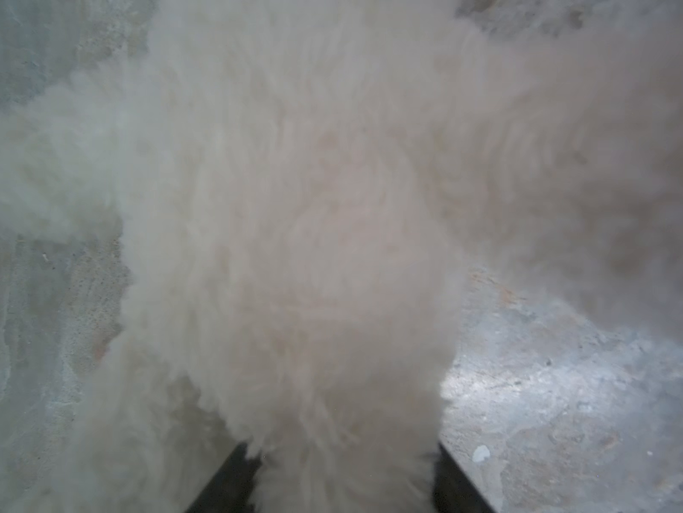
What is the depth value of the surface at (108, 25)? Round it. Roughly 16 cm.
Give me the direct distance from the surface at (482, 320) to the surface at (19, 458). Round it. Roughly 32 cm.
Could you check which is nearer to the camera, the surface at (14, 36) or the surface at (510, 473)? The surface at (510, 473).
